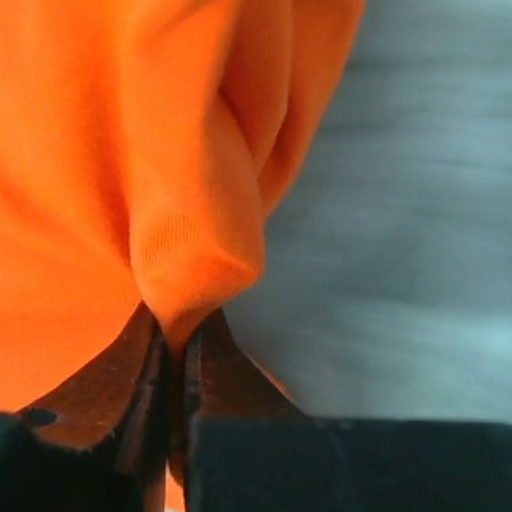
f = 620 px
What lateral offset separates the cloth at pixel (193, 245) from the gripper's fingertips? right by 3 millimeters
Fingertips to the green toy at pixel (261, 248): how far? not in frame
